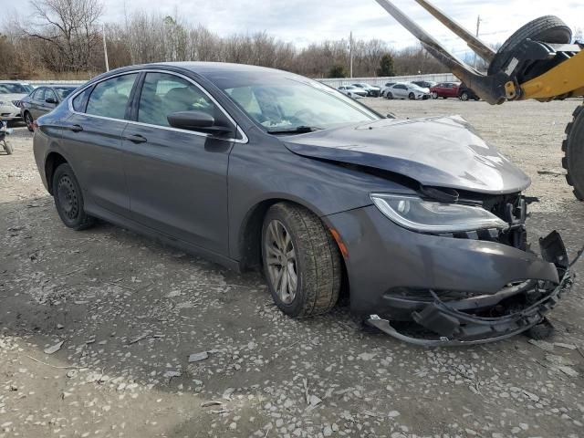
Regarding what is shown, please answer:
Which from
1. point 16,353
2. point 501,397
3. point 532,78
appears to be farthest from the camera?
point 532,78

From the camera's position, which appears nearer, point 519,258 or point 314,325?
point 519,258

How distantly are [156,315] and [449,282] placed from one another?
1.95m

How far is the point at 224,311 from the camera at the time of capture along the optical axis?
3338mm

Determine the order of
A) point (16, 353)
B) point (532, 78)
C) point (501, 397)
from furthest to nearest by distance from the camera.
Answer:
point (532, 78) > point (16, 353) > point (501, 397)

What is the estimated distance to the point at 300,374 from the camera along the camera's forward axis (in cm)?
262

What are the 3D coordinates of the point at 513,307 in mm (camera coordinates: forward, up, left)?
(2691, -485, -1218)

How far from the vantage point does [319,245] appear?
9.22 ft

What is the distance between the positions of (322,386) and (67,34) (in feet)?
224

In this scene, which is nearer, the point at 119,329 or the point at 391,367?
the point at 391,367

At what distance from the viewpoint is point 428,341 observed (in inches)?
100

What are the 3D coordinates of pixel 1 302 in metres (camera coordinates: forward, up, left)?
(3.60, -0.62, 2.14)

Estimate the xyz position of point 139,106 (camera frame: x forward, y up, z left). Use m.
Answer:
(4.05, 0.93, 1.27)

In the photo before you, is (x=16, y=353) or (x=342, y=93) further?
(x=342, y=93)

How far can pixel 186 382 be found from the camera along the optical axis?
2.60 meters

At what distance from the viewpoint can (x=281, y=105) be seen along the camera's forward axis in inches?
142

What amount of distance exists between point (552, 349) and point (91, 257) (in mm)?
3692

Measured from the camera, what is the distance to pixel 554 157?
29.0ft

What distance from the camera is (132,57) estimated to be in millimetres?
62406

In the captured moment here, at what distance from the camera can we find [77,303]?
3535 millimetres

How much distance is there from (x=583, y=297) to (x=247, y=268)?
2344 mm

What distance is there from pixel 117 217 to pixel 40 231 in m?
1.38

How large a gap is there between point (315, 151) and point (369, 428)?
4.97ft
